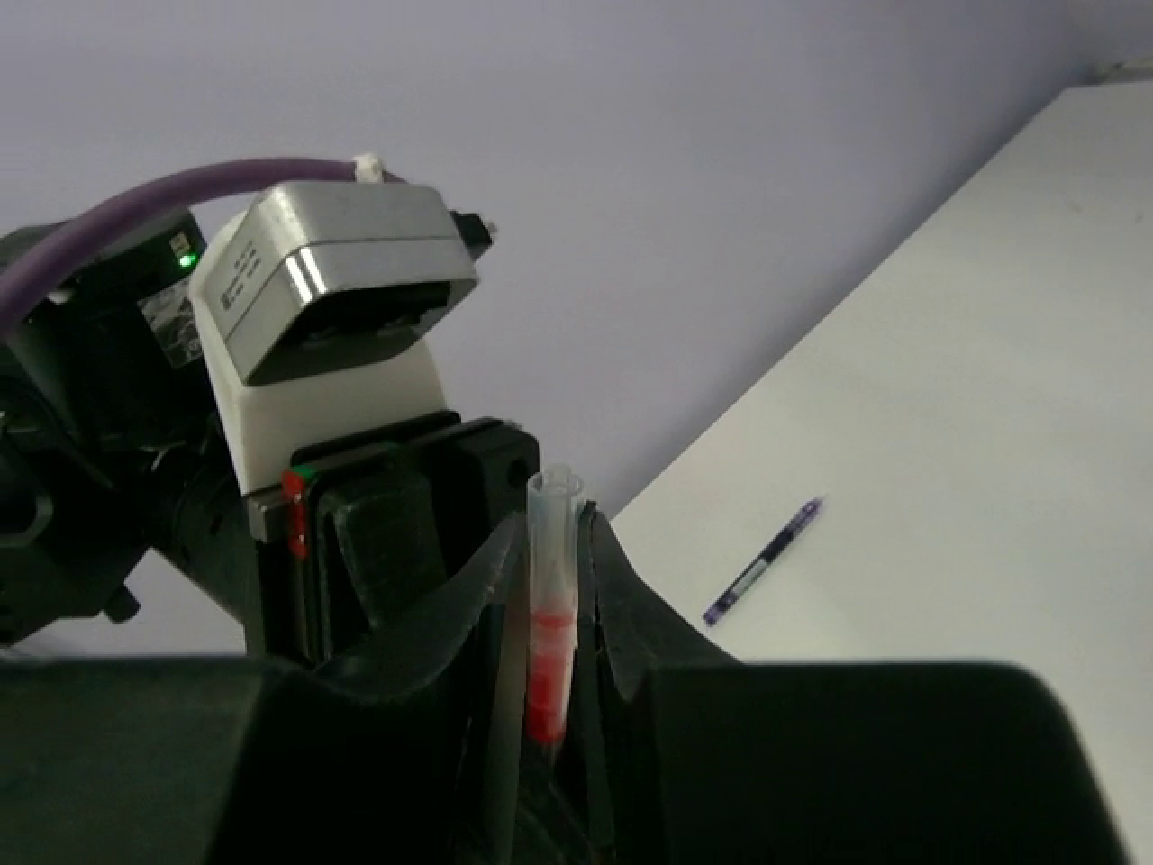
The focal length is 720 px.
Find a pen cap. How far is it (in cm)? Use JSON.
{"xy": [553, 491], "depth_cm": 14.7}
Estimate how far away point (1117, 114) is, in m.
0.547
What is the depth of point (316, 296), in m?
0.122
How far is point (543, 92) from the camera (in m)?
0.540
